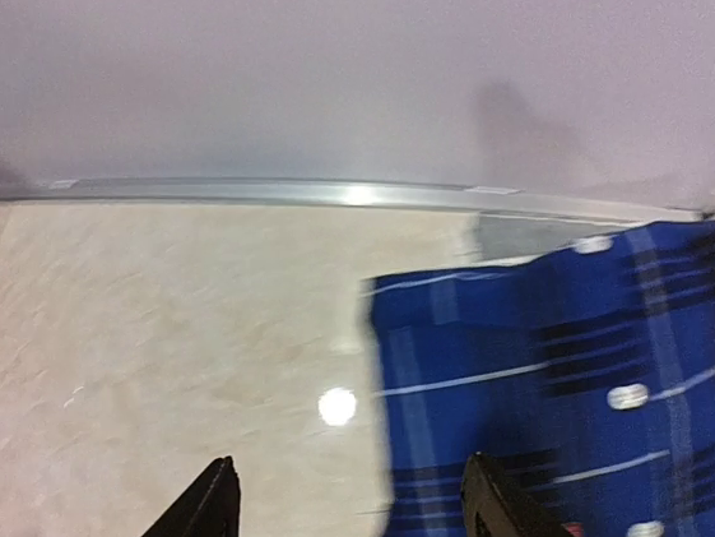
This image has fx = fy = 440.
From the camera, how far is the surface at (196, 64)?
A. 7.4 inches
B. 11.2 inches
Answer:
B
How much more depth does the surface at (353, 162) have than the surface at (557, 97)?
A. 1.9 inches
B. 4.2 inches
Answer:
B
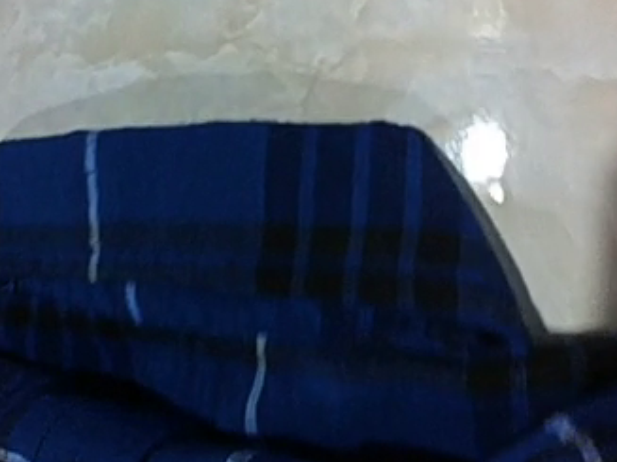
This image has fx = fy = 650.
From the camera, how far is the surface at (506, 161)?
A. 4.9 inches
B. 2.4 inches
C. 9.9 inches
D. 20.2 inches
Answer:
A
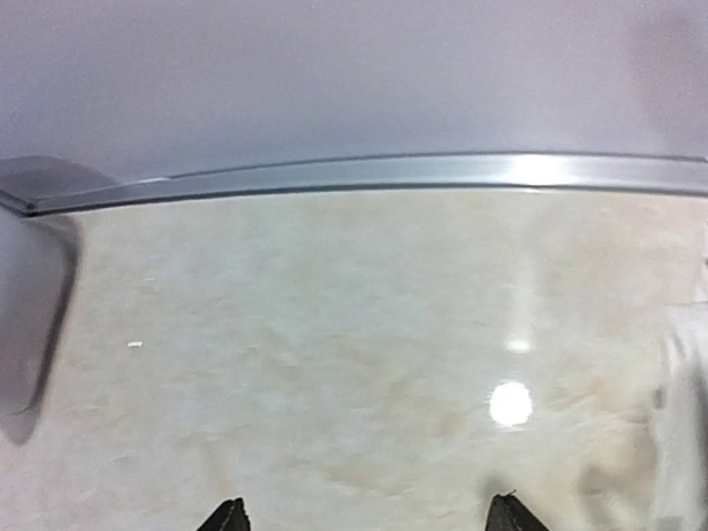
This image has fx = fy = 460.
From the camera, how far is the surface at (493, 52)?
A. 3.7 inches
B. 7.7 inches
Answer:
B
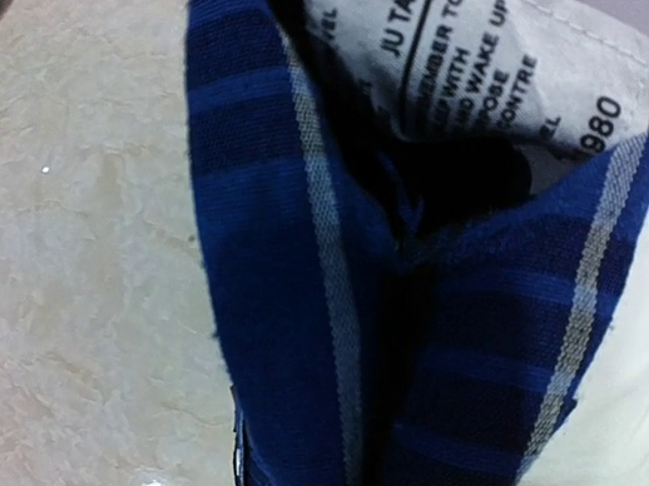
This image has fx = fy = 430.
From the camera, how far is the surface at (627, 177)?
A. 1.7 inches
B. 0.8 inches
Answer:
A
